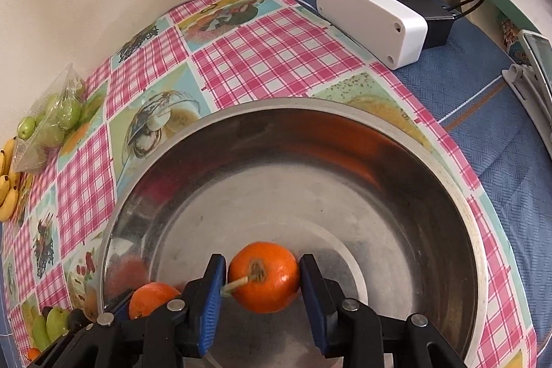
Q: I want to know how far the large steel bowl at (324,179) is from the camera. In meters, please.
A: 0.134m
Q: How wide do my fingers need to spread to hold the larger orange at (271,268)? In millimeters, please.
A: 34mm
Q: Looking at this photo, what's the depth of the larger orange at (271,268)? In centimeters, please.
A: 10.2cm
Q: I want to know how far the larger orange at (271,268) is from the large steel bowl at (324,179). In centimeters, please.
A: 6.2cm
